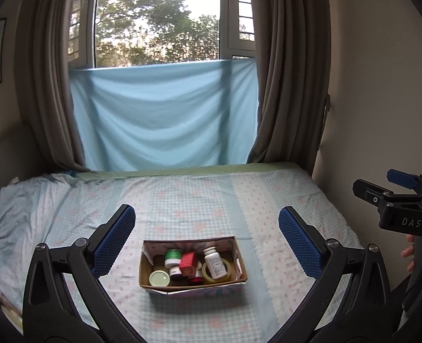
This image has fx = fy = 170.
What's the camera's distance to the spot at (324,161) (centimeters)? Estimated at 98.3 centimeters.
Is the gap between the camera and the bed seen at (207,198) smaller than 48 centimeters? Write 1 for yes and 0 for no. 0
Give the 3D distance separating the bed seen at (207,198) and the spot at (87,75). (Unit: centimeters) About 109.4 centimeters.
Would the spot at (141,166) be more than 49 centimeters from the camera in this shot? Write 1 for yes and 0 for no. 1
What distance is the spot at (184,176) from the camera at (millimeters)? I'd say 947 millimeters.
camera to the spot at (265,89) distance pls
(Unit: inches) Its depth is about 33.5 inches.
